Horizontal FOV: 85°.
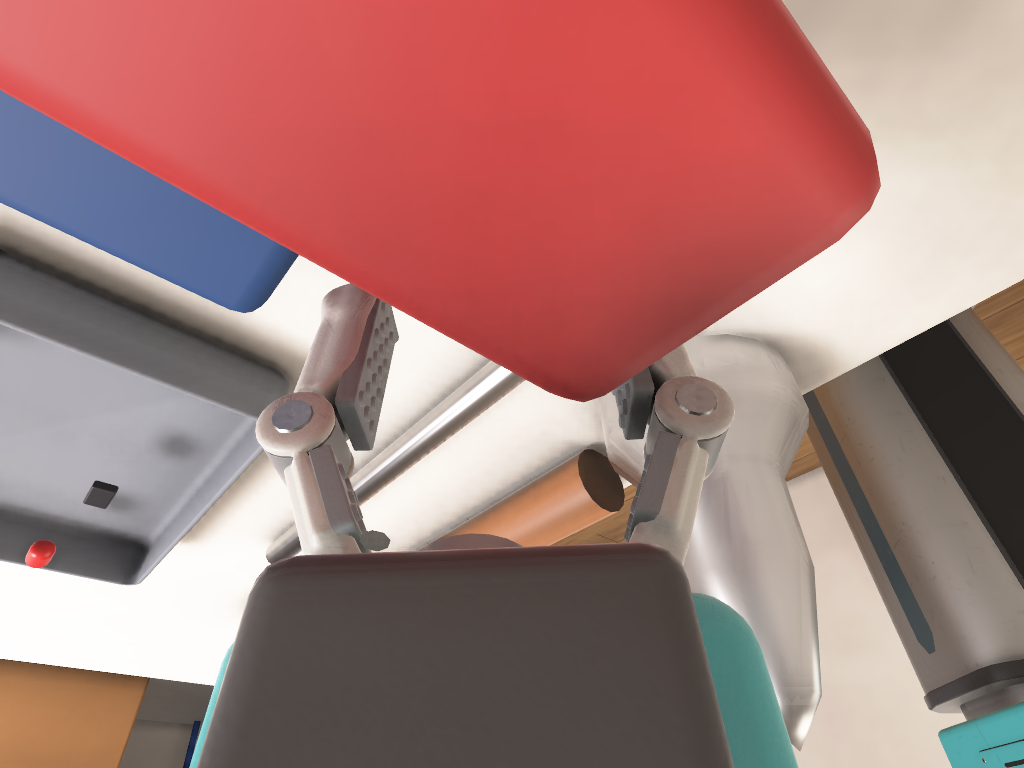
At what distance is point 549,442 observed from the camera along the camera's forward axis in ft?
0.980

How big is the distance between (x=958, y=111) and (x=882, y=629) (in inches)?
77.78

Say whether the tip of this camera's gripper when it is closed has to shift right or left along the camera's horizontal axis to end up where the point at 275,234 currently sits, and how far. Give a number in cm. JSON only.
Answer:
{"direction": "left", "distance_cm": 2.1}

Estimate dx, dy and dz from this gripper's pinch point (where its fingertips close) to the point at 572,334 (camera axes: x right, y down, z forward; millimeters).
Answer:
(11, 6, -50)

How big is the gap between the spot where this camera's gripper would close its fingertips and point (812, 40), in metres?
0.124

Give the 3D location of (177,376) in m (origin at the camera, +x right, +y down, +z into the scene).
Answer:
(-0.126, -0.003, 0.213)

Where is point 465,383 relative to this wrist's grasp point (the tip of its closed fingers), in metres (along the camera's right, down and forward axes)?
(-0.017, 0.011, 0.132)

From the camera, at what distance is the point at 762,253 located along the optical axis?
6.1cm

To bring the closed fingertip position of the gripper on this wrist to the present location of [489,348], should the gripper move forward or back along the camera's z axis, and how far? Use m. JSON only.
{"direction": "back", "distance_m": 0.048}

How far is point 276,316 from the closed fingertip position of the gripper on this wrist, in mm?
140

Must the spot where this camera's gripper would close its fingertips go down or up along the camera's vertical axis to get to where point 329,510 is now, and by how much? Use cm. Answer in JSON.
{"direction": "down", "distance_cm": 3.0}

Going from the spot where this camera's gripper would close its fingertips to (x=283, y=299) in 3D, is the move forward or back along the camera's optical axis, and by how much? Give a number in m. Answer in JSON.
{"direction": "forward", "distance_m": 0.099}

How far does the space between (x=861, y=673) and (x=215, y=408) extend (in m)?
2.031

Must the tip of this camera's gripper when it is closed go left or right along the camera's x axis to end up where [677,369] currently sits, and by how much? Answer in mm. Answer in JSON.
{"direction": "right", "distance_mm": 33}

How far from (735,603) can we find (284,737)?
19.6 cm

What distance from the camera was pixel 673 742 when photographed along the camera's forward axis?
0.104ft

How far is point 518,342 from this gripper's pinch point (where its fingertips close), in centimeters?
5.0

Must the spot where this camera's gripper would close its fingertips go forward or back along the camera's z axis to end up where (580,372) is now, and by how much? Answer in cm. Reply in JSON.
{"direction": "back", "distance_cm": 4.5}

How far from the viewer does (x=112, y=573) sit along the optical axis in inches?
13.74

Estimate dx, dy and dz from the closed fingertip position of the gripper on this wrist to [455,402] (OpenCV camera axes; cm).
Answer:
(-2.2, 2.0, 13.3)
